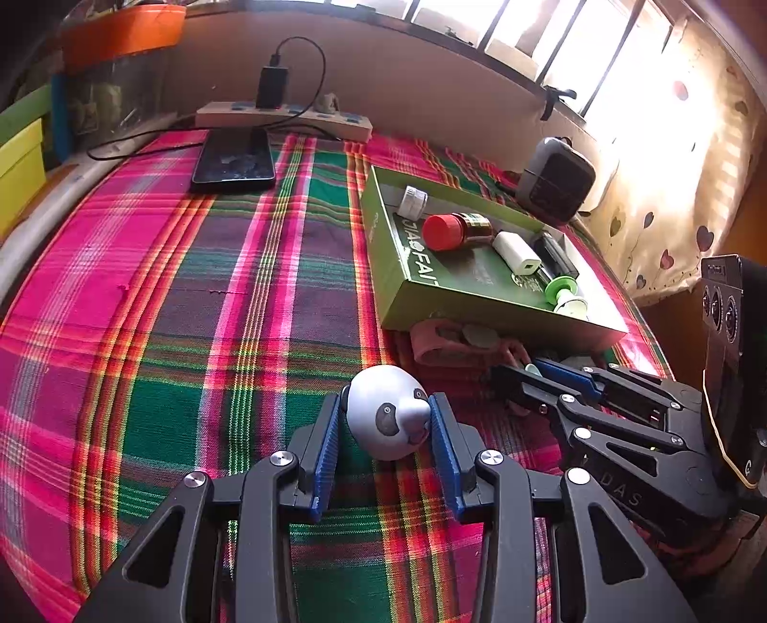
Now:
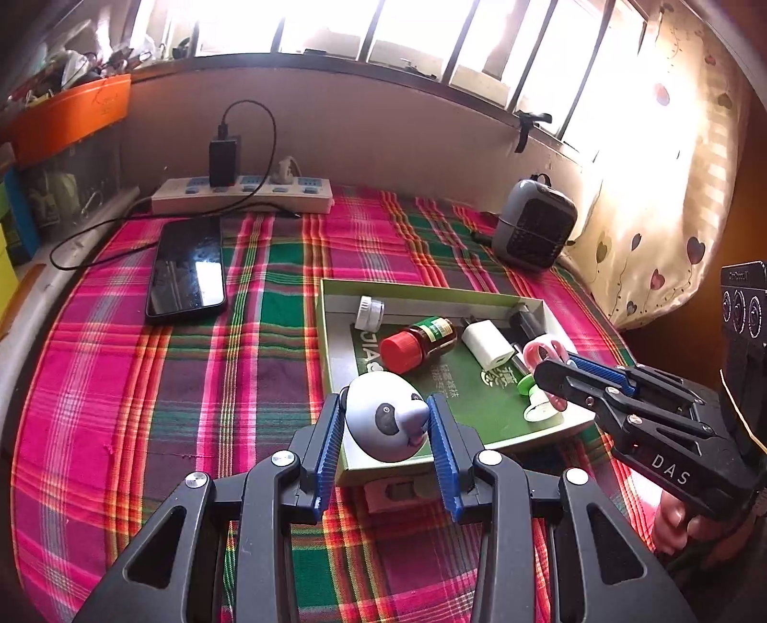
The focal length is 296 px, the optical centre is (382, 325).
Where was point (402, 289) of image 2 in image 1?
[443, 190]
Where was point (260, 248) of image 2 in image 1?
[305, 153]
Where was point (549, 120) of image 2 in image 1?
[574, 96]
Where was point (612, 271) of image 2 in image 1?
[624, 245]
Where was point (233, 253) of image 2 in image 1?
[279, 154]
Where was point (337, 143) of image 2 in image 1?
[377, 88]
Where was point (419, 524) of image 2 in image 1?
[464, 387]
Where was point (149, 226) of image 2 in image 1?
[192, 134]
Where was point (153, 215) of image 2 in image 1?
[195, 128]
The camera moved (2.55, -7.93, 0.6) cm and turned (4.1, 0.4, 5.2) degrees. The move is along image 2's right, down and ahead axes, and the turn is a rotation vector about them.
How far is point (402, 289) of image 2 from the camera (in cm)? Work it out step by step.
Match in image 1: (443, 190)
Lens distortion: too large to triangulate
Depth ≈ 24.5 cm
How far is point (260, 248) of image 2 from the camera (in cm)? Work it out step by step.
Match in image 1: (305, 153)
Lens distortion: too large to triangulate
Depth ≈ 28.7 cm
